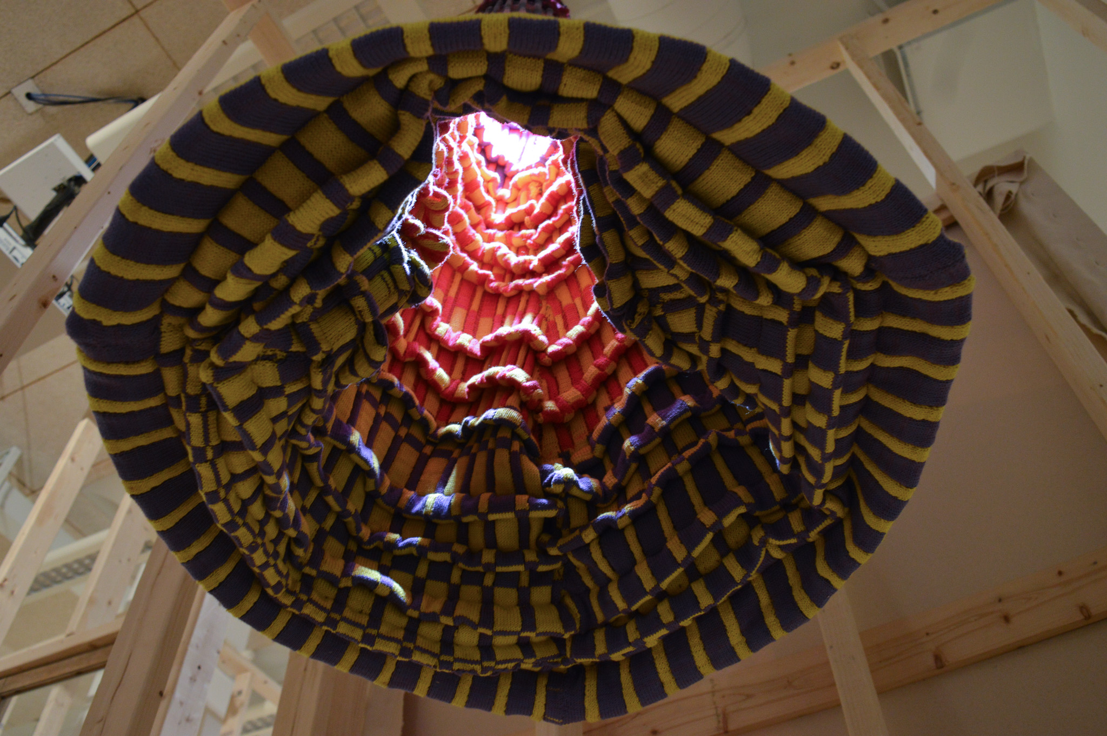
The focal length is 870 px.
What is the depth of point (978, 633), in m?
1.472
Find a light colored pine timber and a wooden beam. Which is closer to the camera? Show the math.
Light colored pine timber: at (850, 669), depth ~ 141.8 cm
Wooden beam: at (112, 569), depth ~ 272.1 cm
Compare the depths: 141.8 < 272.1
Answer: light colored pine timber
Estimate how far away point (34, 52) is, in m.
2.776
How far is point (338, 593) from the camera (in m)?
1.225
